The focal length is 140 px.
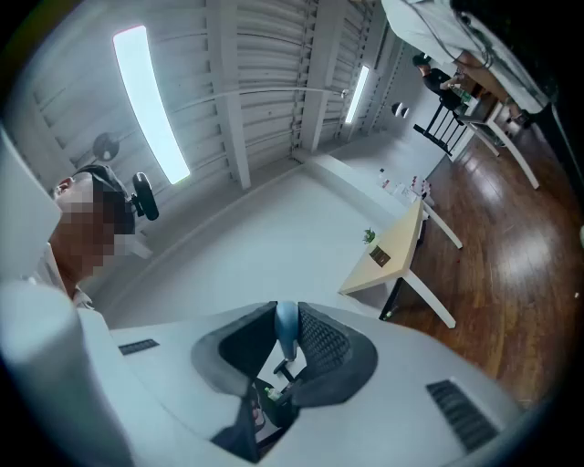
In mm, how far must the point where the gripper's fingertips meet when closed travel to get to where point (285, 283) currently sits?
1484

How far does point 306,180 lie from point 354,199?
897mm

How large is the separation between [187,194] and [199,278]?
1.104 meters

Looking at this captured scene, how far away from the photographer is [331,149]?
9.309 feet

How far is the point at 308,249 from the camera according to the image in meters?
1.720

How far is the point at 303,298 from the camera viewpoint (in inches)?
56.36

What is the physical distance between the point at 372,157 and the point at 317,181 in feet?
6.828

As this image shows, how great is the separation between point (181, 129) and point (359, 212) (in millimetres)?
2598

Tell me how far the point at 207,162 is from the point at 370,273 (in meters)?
2.163

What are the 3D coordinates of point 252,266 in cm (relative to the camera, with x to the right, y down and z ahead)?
(-44.6, 38.4, 155.6)

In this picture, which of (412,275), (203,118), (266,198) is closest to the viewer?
(412,275)

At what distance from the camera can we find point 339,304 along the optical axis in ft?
4.671

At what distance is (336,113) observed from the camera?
2.424 meters

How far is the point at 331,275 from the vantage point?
1577mm

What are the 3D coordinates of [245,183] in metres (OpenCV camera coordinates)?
(-0.645, -0.713, 1.841)

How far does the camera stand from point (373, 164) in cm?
285.5

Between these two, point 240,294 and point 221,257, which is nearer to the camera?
point 240,294

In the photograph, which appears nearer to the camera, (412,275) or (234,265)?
(412,275)

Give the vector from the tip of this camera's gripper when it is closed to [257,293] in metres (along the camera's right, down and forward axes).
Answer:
(-0.351, 0.598, 1.316)

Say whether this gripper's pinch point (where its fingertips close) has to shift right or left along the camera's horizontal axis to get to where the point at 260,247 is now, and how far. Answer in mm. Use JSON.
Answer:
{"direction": "left", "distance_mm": 365}

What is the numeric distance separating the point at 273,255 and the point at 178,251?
50.98 inches

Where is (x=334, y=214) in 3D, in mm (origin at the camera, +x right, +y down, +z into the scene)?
(663, -290, 2017)

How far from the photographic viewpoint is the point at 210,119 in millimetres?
1113

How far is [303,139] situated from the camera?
229.6 cm

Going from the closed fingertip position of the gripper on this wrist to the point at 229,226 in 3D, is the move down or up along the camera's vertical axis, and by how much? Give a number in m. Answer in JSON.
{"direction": "up", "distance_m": 0.152}

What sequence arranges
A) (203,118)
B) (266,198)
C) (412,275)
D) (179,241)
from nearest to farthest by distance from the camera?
(412,275) → (203,118) → (179,241) → (266,198)
